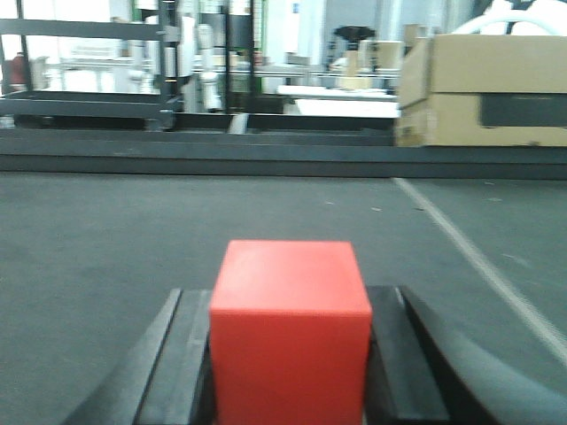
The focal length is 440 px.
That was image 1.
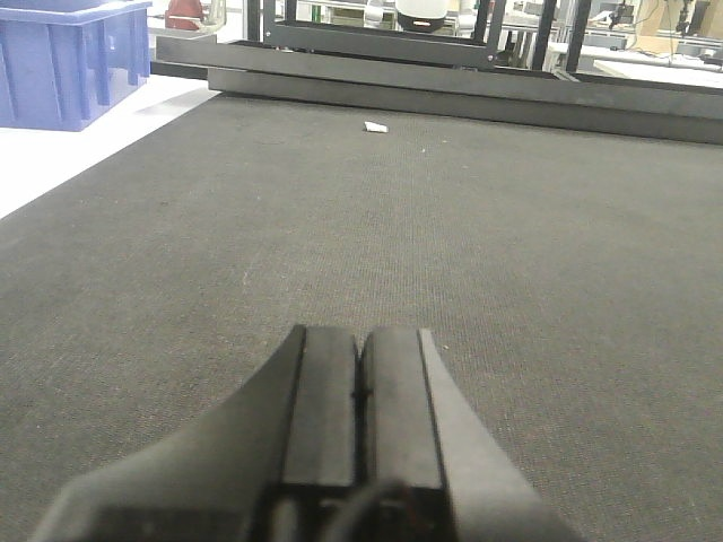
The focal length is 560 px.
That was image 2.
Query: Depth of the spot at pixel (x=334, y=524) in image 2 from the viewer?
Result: around 7.2 centimetres
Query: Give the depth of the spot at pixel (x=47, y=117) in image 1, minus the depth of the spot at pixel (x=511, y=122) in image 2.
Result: 70.0 centimetres
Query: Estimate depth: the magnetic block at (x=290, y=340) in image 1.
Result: around 9.0 centimetres
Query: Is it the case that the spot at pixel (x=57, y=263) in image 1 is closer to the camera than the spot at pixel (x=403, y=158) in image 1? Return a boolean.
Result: true
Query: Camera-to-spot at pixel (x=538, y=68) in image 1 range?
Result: around 99.4 centimetres
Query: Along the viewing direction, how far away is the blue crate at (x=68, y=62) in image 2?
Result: around 75.4 centimetres
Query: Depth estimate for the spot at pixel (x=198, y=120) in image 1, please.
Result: around 175.8 centimetres
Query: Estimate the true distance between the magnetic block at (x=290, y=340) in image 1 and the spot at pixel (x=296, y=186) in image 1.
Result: around 91.8 centimetres
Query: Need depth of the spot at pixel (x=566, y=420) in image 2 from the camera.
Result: around 30.2 centimetres
